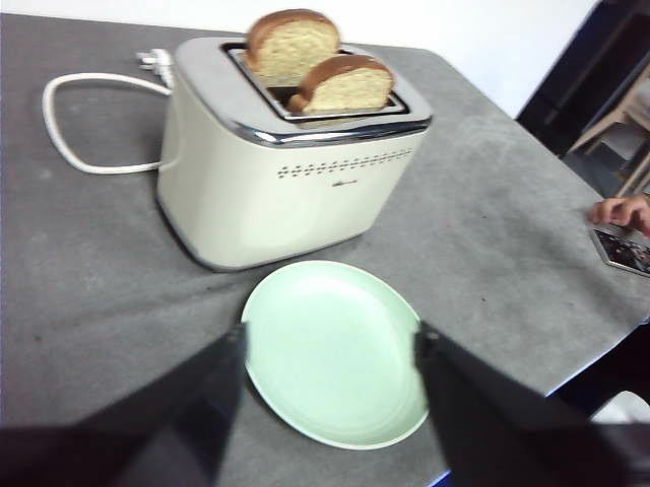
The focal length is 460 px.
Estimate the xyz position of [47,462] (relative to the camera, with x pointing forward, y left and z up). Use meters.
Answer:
(0.052, 0.032, -0.025)

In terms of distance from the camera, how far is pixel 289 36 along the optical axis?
0.421 meters

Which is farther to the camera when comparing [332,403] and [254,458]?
[332,403]

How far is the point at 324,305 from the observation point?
19.32 inches

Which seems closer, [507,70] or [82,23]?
[82,23]

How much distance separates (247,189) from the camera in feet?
1.273

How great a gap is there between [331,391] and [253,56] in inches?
12.31

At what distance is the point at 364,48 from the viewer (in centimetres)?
105.6

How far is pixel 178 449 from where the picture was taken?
0.283ft

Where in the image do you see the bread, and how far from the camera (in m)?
(290, 43), 0.426 m

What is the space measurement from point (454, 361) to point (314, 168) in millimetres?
318

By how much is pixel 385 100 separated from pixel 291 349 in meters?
0.256

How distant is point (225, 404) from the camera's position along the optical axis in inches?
4.35

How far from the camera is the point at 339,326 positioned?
47.9 centimetres

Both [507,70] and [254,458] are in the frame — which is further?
[507,70]

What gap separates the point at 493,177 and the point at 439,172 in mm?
125

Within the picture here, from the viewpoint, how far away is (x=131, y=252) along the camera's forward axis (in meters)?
0.461

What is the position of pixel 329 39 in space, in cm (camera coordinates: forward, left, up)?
(45.0, 0.3, 20.0)
